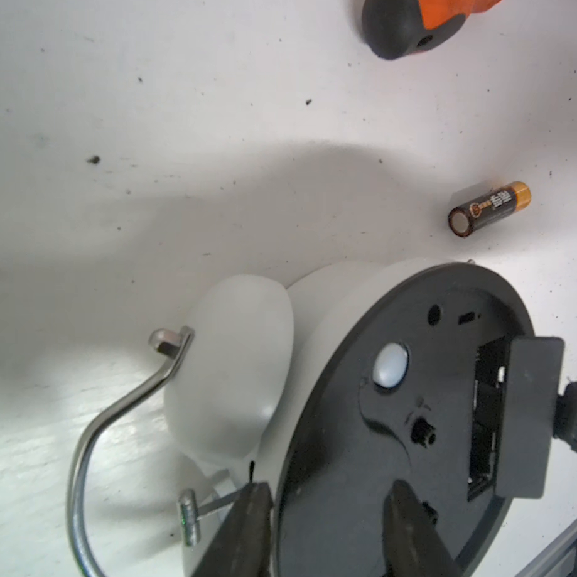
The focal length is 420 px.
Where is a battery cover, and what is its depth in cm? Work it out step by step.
Pixel: (525, 414)
Opposite edges: (517, 498), (537, 337)
Size in pixels = √((537 - 517)² + (498 - 337)²) = 162 px
Physical size ≈ 5.4 cm
Depth = focal length × physical size / size in pixels = 420 × 5.4 / 162 = 14.0 cm
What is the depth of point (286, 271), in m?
0.154
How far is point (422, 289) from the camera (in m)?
0.118
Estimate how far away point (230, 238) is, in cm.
13.9
